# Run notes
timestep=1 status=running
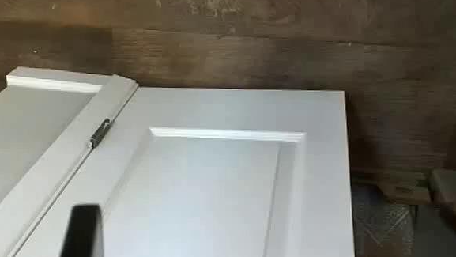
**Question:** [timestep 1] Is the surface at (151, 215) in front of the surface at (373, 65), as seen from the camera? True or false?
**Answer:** true

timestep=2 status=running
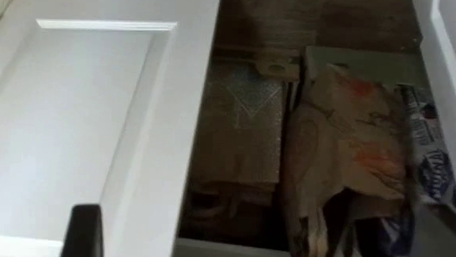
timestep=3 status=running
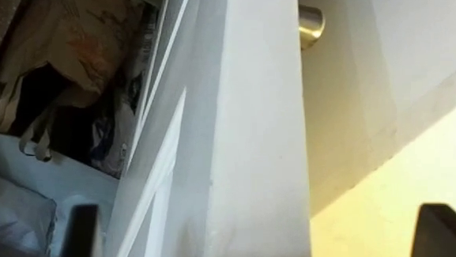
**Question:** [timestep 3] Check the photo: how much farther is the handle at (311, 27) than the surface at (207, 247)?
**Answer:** 23 centimetres

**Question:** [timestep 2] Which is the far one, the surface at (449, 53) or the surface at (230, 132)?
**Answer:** the surface at (230, 132)

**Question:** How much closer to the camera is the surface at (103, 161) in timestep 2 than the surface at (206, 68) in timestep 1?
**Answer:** 48 centimetres

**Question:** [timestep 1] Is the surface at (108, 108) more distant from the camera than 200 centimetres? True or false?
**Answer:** false

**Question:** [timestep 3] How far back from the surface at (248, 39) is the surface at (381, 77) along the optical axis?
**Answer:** 38 centimetres

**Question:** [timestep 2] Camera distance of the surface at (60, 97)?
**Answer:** 100 centimetres

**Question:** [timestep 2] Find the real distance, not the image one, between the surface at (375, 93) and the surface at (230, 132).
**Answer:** 32 centimetres

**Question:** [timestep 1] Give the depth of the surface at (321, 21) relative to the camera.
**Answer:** 127 centimetres

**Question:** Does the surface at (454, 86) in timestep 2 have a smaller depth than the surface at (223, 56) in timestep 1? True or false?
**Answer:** true

